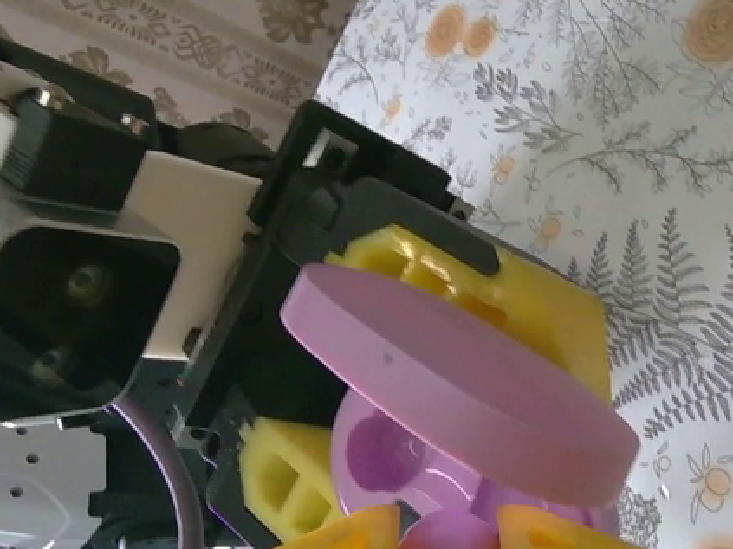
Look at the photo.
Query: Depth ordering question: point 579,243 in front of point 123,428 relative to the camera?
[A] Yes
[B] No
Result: [A]
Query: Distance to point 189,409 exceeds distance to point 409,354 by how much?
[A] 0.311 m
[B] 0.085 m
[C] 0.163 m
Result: [B]
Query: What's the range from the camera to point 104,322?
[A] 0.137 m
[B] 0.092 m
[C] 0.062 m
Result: [A]
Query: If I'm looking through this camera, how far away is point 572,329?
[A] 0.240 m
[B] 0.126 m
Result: [B]
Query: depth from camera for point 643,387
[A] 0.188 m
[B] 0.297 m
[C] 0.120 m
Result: [B]
